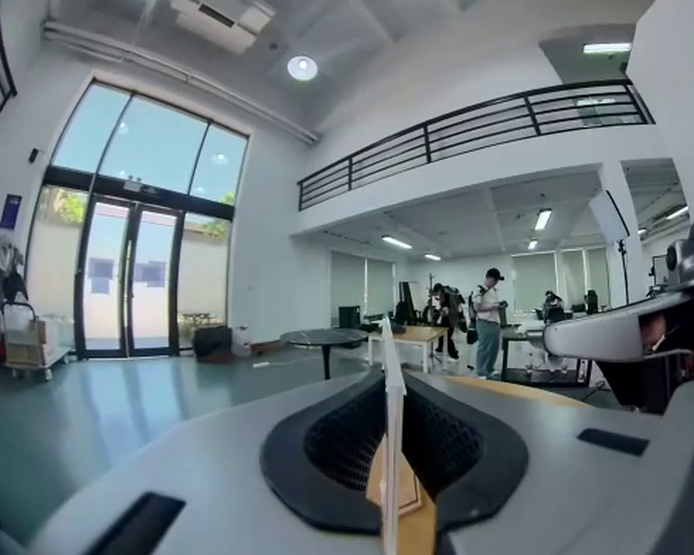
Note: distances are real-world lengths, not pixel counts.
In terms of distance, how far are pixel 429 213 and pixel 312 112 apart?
3.708m

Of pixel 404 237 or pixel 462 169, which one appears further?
pixel 404 237

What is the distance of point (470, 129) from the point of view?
210.4 centimetres

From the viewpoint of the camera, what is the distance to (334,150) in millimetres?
3919

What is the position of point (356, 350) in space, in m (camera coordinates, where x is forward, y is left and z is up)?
(4.469, -0.171, -1.559)

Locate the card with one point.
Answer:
(393, 439)

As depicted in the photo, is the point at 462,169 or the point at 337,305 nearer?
the point at 462,169

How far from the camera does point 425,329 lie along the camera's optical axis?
3.312 metres

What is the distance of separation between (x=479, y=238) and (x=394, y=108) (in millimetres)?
3419

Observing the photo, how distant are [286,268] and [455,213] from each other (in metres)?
3.389

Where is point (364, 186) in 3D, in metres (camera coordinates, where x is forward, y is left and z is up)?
(3.094, -0.240, 1.389)

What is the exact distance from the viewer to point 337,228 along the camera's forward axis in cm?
466.8

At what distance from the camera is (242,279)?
12.305 feet

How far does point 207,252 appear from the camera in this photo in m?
3.496

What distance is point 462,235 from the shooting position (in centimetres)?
437.3

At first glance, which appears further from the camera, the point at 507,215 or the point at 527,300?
the point at 527,300

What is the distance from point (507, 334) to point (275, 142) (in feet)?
17.337

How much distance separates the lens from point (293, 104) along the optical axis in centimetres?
407.5
